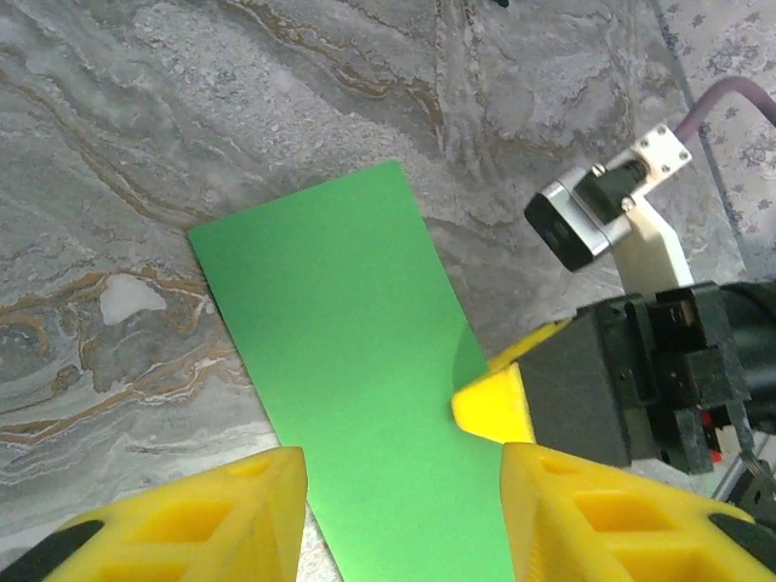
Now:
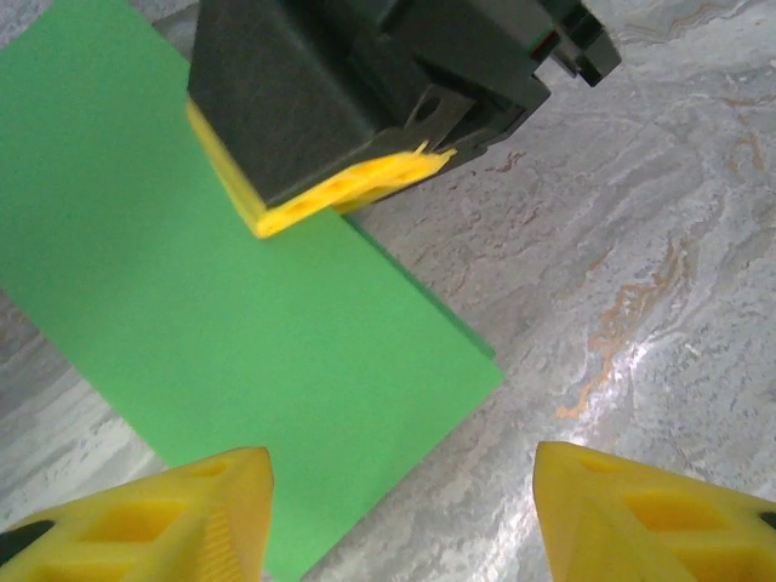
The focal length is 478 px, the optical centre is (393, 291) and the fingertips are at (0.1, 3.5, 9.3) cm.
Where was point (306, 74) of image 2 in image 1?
[605, 412]
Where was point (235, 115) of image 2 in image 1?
[547, 398]
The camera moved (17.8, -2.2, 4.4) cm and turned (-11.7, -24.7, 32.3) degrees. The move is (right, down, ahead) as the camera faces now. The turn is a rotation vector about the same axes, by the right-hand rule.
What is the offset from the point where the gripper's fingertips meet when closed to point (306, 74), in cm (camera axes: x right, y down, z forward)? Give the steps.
In image 1: (605, 412)
Lens distortion: small
With the camera's turn undone = (605, 412) rotated by (11.7, 24.7, -32.3) degrees = (942, 88)
Disparity in x = 942 - 306 = 636 px
Pixels from centre = 942 - 393 = 549 px
Depth = (focal length · move right - pixels from centre · move ahead) / disparity = (478 · 17.8 - 549 · 4.4) / 636 = (8508.4 - 2415.6) / 636 = 6092.8 / 636 = 9.6 cm
Right of the camera = (x - centre x) · depth / focal length = (306 - 393) · 9.6 / 478 = -1.7 cm
Down from the camera = (y - centre y) · depth / focal length = (74 - 291) · 9.6 / 478 = -4.4 cm
Offset = (right, down, depth) - fingertips = (-1.7, -4.4, 9.6) - (0.1, 3.5, 9.3) = (-1.8, -7.9, 0.3) cm
Between the fingers? no
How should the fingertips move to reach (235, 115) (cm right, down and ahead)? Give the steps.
In image 1: (547, 398)
Lens distortion: small
With the camera's turn undone = (547, 398) rotated by (11.7, 24.7, -32.3) degrees = (836, 123)
Disparity in x = 836 - 235 = 601 px
Pixels from centre = 836 - 393 = 443 px
Depth = (focal length · move right - pixels from centre · move ahead) / disparity = (478 · 17.8 - 443 · 4.4) / 601 = (8508.4 - 1949.2) / 601 = 6559.2 / 601 = 10.9 cm
Right of the camera = (x - centre x) · depth / focal length = (235 - 393) · 10.9 / 478 = -3.6 cm
Down from the camera = (y - centre y) · depth / focal length = (115 - 291) · 10.9 / 478 = -4.0 cm
Offset = (right, down, depth) - fingertips = (-3.6, -4.0, 10.9) - (0.1, 3.5, 9.3) = (-3.7, -7.5, 1.6) cm
Between the fingers? no
